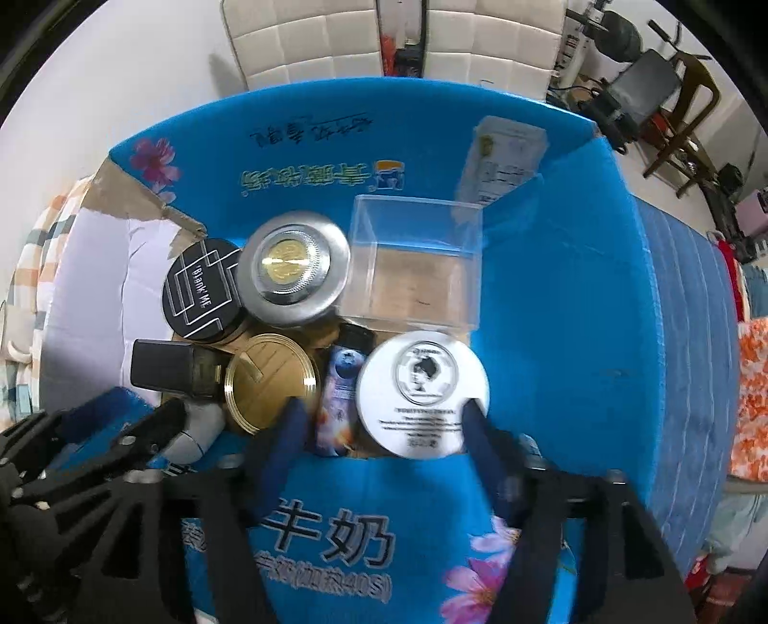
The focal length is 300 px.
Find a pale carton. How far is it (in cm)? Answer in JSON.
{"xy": [504, 159], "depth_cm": 13.4}
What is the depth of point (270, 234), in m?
0.153
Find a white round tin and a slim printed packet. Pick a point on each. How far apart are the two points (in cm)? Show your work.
White round tin: pixel (423, 394), depth ≈ 14.3 cm
Slim printed packet: pixel (338, 403), depth ≈ 16.0 cm
Gap in the image plane ≈ 4.6 cm
Depth gap = 16.0 − 14.3 = 1.7 cm
Total distance = √(gap in the image plane² + depth gap²) = √(4.6² + 1.7²) = 4.9 cm
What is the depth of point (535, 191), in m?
0.141
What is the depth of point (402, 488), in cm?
14.5
